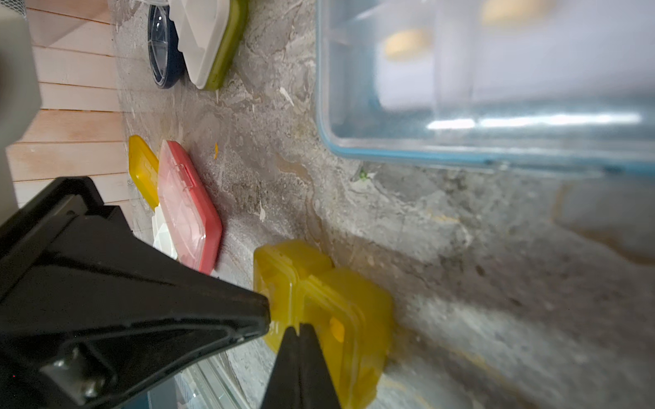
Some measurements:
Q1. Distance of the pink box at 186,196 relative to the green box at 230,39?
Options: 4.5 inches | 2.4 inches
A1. 4.5 inches

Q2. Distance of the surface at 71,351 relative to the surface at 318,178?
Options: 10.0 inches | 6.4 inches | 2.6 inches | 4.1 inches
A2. 4.1 inches

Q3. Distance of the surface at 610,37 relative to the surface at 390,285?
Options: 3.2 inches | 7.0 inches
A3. 3.2 inches

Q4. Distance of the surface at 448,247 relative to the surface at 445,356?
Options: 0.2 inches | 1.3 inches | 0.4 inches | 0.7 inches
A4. 1.3 inches

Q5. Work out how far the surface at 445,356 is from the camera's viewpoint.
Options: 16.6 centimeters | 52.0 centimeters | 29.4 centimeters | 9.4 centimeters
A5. 9.4 centimeters

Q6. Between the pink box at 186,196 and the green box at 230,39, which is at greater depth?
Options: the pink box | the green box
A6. the pink box

